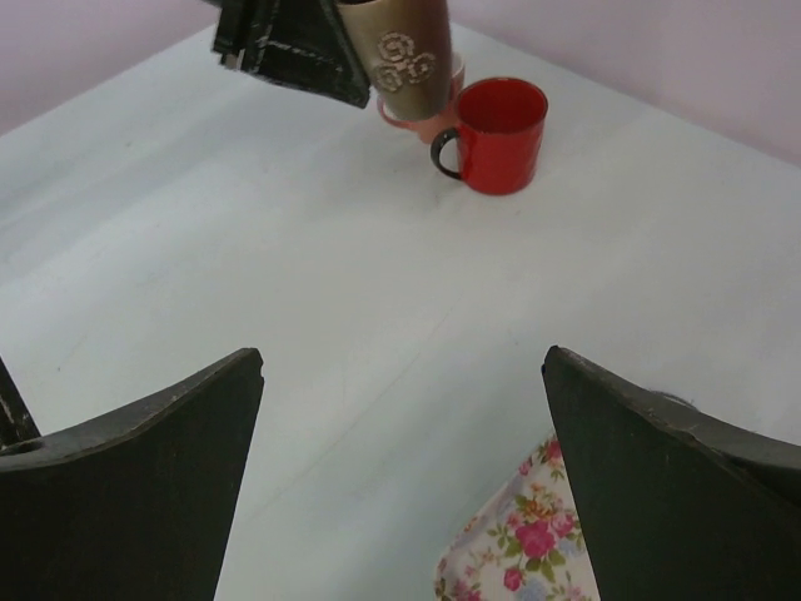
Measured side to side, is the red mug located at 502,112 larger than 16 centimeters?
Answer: no
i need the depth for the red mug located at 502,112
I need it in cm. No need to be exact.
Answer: 51
